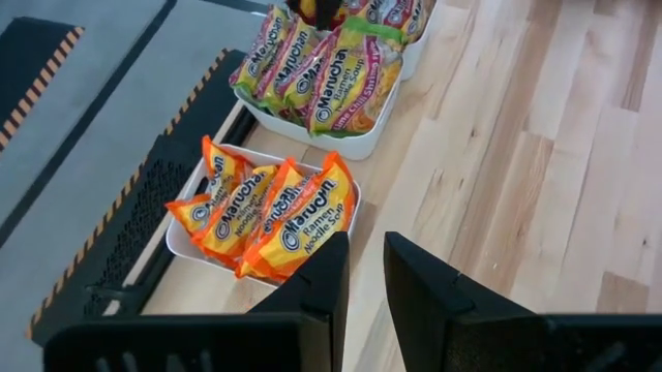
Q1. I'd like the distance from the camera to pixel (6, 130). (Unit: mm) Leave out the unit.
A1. 1612

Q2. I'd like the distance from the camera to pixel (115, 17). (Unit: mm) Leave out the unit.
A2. 1801

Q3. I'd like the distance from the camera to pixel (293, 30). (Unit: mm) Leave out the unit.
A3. 433

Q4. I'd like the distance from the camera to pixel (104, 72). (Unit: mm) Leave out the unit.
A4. 1671

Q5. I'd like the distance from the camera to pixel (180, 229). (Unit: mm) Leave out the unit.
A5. 374

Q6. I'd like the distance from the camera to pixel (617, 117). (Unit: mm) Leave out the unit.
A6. 446

